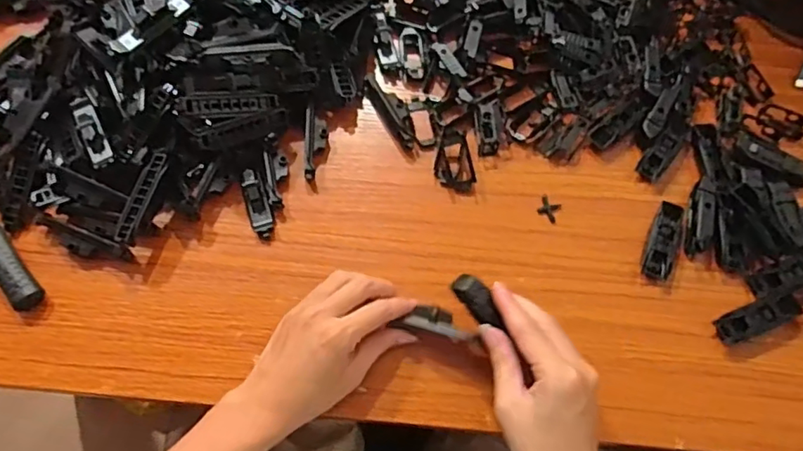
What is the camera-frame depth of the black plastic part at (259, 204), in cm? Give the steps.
Opposite edges: (248, 168), (267, 240)
Real size across the view: about 6.0 cm
Size in the image = sqrt((267 - 248)^2 + (240 - 168)^2) = 74 px
Focal length: about 560 px
Depth = focal length * real size / size in the image = 560 * 6.0 / 74 = 45.4 cm
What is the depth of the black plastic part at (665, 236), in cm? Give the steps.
Opposite edges: (674, 203), (651, 280)
Real size across the view: about 6.4 cm
Size in the image = sqrt((674 - 651)^2 + (280 - 203)^2) = 80 px
Depth = focal length * real size / size in the image = 560 * 6.4 / 80 = 44.8 cm
